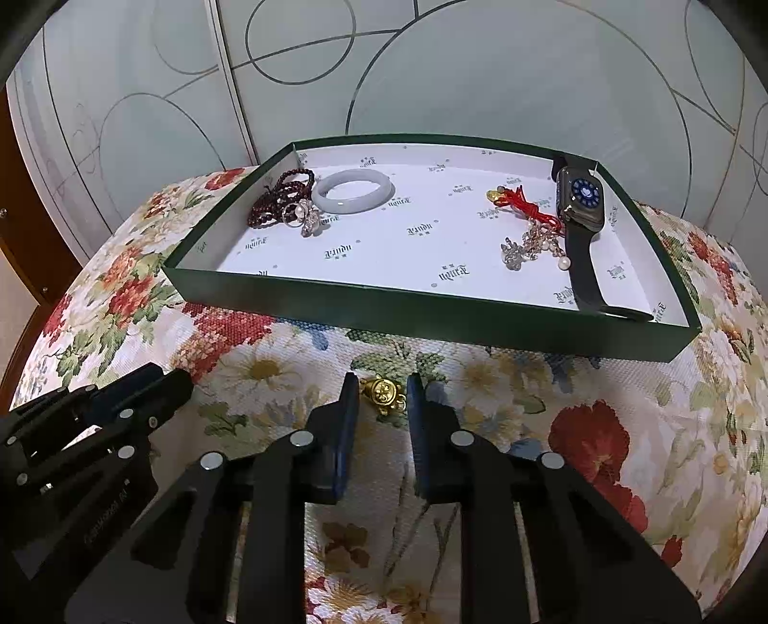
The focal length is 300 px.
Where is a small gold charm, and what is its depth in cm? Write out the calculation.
Position in the image: (385, 393)
Edge pixels: (371, 379), (402, 412)
Span in the image = √((402 - 371)² + (412 - 379)²) = 45 px
Real span ≈ 2.0 cm
Distance from the camera = focal length × real span / span in the image = 300 × 2.0 / 45 = 13.3 cm
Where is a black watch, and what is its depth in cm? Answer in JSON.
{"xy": [580, 191], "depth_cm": 16.6}
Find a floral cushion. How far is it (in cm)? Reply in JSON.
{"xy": [622, 414], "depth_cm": 10.4}
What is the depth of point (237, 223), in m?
0.22
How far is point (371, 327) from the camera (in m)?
0.15
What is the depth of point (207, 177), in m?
0.35
